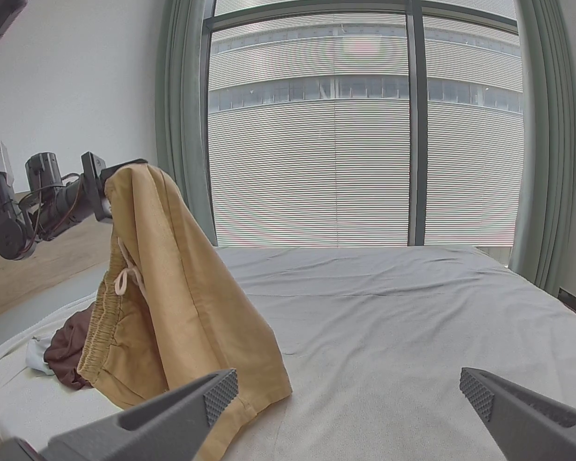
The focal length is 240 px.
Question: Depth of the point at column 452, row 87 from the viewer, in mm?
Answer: It's roughly 1132mm from the lens.

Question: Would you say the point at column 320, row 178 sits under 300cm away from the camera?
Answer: Yep.

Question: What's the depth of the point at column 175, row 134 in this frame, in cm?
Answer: That's 155.0cm.

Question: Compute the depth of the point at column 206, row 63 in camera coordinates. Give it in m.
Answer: About 1.610m.

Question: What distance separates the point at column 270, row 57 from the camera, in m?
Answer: About 1.499m from the camera.

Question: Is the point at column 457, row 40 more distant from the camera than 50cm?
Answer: Yep.

